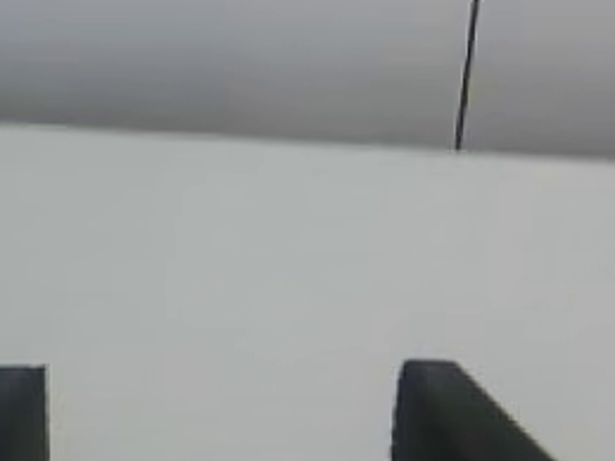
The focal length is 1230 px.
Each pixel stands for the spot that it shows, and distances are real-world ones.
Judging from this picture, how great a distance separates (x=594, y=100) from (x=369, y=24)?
15.8 cm

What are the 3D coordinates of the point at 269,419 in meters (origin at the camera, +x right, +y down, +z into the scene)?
(-0.018, 0.088, 0.581)

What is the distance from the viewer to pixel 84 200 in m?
0.687

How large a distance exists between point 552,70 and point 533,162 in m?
0.097

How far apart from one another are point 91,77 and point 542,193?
1.012ft

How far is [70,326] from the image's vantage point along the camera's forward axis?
61.9cm

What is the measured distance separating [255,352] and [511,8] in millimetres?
288

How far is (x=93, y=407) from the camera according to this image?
58.4cm

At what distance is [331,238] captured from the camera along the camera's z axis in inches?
26.37

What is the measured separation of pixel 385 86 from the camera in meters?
0.804

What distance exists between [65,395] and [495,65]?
0.360 metres

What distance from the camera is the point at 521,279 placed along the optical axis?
0.652 metres

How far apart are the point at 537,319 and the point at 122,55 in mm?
330

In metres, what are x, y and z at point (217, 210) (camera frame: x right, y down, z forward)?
(-0.051, -0.011, 0.685)

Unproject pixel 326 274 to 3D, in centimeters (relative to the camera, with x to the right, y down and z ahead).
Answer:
(1.0, 2.3, 65.0)

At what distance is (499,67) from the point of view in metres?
0.789

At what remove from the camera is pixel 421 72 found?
0.794m

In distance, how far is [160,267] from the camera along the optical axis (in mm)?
651
